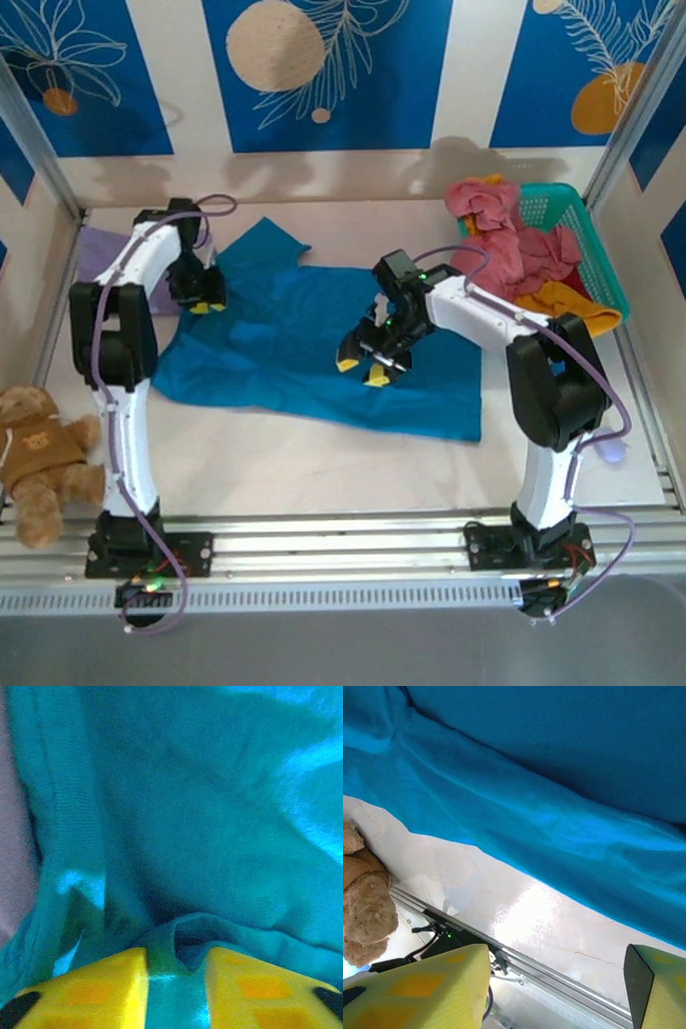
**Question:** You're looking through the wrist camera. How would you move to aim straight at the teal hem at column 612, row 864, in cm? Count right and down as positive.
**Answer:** 3.0, 0.0

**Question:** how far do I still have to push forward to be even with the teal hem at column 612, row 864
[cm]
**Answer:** 6.7

